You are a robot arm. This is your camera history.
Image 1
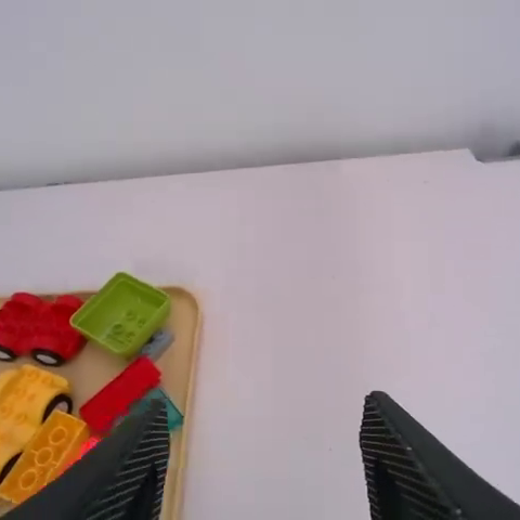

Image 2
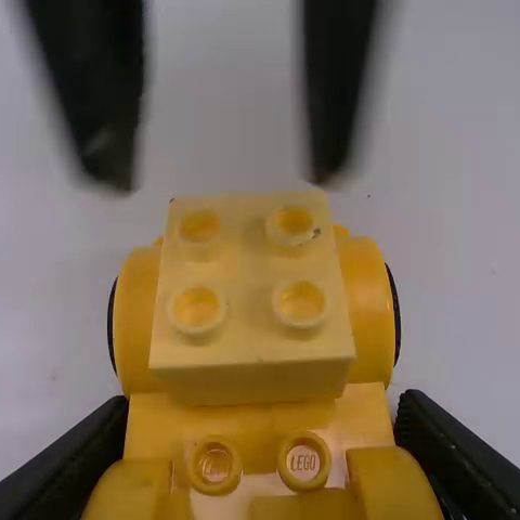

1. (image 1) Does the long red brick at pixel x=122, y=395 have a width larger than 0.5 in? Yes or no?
Yes
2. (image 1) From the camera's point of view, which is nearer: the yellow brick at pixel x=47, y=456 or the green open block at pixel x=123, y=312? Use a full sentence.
Looking at the yellow brick at pixel x=47, y=456 and the green open block at pixel x=123, y=312, the camera sits closer to the yellow brick.
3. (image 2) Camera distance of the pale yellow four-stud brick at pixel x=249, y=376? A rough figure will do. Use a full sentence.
The range from the camera to the pale yellow four-stud brick at pixel x=249, y=376 is 3 in.
